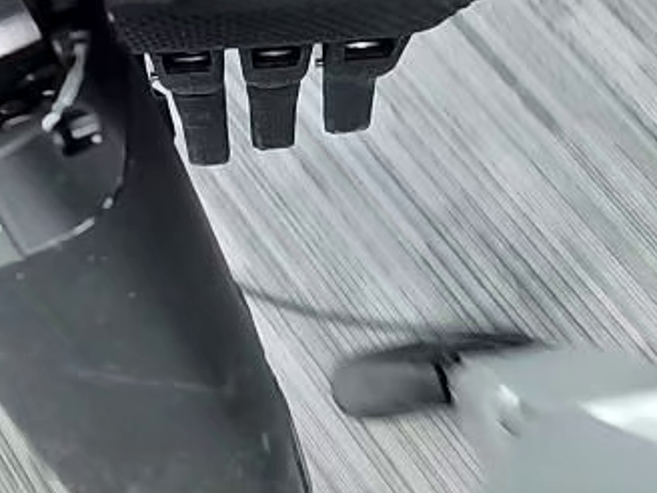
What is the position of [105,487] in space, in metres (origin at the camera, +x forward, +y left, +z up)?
(0.075, 0.029, -0.031)

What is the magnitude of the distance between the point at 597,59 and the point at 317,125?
25.6 centimetres

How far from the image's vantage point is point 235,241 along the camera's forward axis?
603 mm

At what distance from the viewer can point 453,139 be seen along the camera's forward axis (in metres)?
0.600

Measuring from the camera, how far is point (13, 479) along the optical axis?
1.990 feet

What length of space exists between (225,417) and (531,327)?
56.5 centimetres

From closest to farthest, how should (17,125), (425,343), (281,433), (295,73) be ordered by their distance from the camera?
(17,125), (281,433), (295,73), (425,343)

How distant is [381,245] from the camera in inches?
23.71

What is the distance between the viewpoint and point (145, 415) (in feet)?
0.224

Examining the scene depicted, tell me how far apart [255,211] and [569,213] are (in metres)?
0.287

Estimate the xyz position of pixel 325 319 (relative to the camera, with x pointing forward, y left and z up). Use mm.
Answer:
(604, 5, -71)

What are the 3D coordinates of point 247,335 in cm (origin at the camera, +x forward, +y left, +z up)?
(7.9, 1.1, -1.2)

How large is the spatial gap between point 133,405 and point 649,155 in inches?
24.45

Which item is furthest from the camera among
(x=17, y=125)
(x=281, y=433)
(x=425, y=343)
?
(x=425, y=343)

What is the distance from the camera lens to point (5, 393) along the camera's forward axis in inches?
2.65

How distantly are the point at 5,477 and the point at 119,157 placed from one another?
69.0 centimetres

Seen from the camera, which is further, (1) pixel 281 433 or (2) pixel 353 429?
(2) pixel 353 429

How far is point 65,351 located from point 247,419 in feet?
0.088

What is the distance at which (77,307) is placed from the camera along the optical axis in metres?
0.059

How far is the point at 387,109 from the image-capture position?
1.964 ft

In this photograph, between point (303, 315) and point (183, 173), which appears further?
point (303, 315)

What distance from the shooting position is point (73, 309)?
59 mm

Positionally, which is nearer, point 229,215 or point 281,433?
point 281,433
